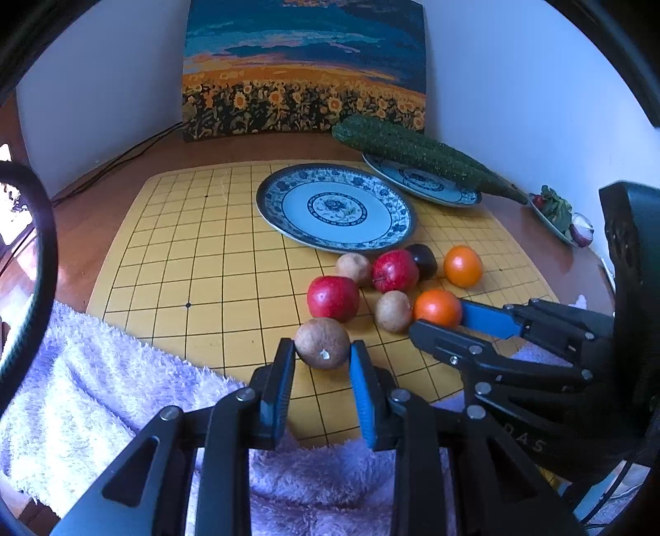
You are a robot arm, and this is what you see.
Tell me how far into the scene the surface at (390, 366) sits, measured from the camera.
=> 139 mm or so.
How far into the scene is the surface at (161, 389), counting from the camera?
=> That's 103 mm.
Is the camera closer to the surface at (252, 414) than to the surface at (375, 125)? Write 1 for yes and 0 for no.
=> 1
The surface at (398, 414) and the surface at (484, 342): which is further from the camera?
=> The surface at (484, 342) is deeper.
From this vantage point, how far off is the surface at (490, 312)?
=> Depth: 132 mm.
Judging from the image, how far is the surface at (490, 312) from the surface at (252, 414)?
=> Approximately 146 mm.
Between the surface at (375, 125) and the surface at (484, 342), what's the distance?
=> They're about 321 mm apart.
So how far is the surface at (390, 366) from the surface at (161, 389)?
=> Approximately 129 mm.
